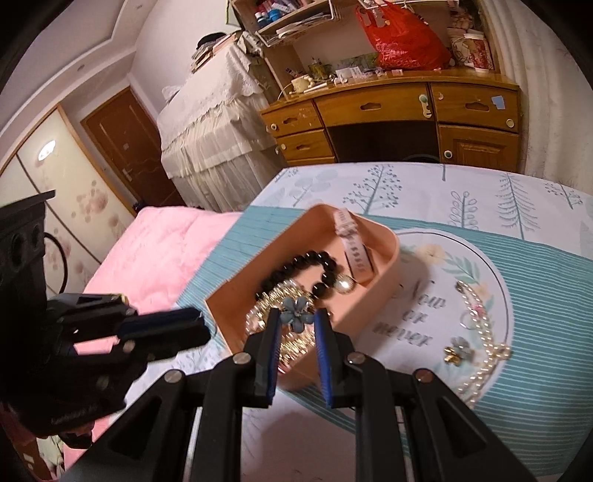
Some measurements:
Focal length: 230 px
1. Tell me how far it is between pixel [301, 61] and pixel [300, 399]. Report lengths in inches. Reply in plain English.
Around 64.0in.
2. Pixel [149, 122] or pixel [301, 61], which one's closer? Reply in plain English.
Pixel [301, 61], by the look of it.
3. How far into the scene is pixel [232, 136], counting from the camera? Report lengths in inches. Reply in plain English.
43.7in from the camera.
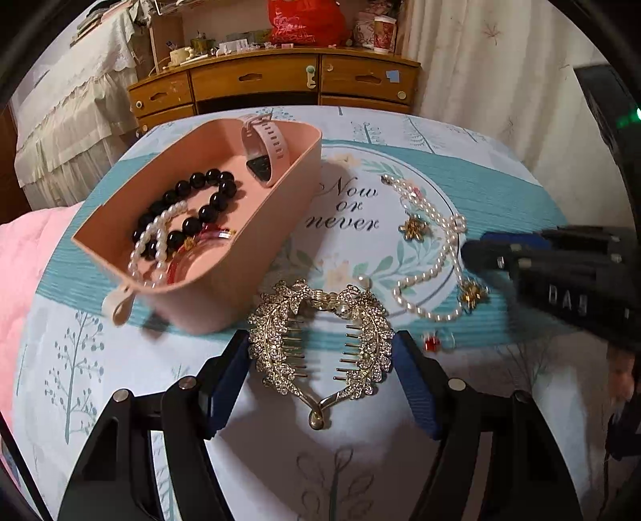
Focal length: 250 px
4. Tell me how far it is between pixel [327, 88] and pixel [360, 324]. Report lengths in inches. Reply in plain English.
Around 34.5in.
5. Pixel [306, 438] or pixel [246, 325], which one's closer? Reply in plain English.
Pixel [306, 438], by the look of it.
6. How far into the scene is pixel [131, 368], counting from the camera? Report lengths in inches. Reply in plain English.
4.3in from the camera.
